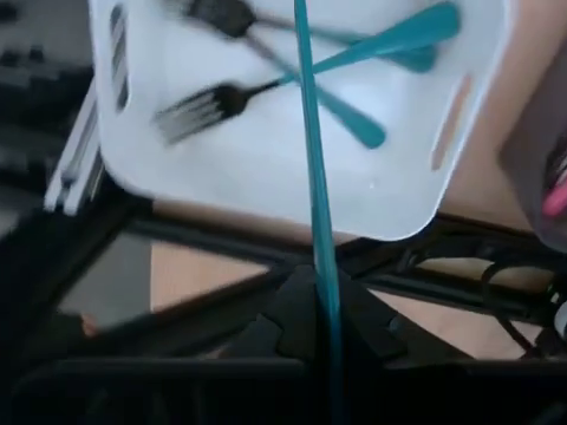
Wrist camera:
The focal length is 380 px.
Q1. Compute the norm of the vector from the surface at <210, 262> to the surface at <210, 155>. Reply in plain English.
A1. The Euclidean distance from the surface at <210, 262> to the surface at <210, 155> measures 10.0 centimetres.

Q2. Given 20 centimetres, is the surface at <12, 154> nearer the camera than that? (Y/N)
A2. N.

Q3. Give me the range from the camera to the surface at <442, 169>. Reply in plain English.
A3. From where the picture was taken, the surface at <442, 169> is about 21.2 centimetres away.

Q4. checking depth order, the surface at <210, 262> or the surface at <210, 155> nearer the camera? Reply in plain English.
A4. The nearer to the camera, of the surface at <210, 262> and the surface at <210, 155>, is the surface at <210, 155>.

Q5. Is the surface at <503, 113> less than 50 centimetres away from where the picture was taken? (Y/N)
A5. Y.

